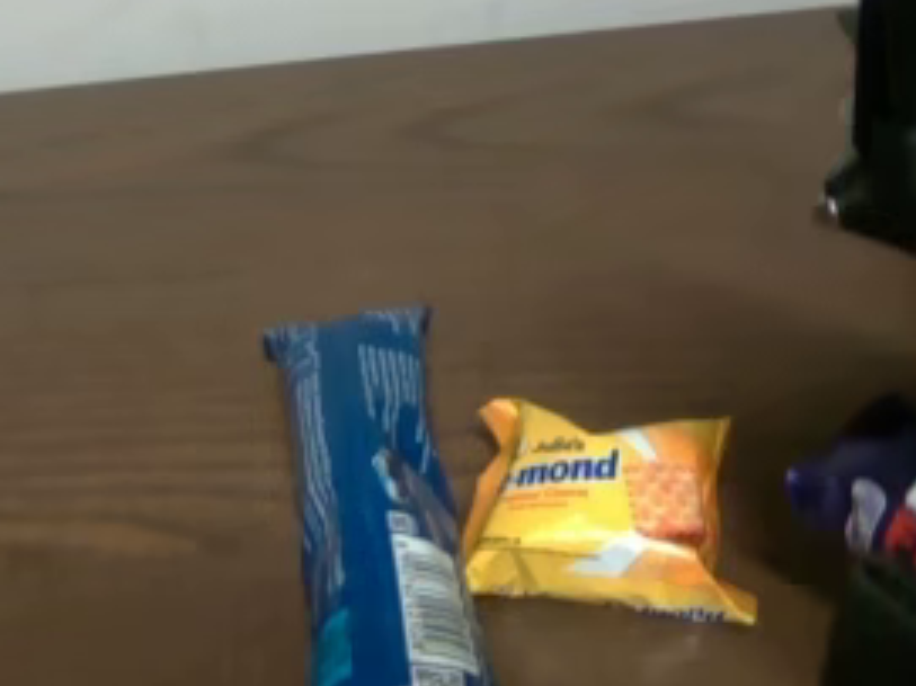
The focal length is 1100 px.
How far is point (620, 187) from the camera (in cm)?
46.2
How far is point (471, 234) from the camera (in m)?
0.441
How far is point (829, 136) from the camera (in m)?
0.479
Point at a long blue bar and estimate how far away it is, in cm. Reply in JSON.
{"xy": [383, 576], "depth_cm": 25.2}
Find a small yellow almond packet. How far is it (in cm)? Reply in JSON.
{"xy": [606, 508], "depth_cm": 27.7}
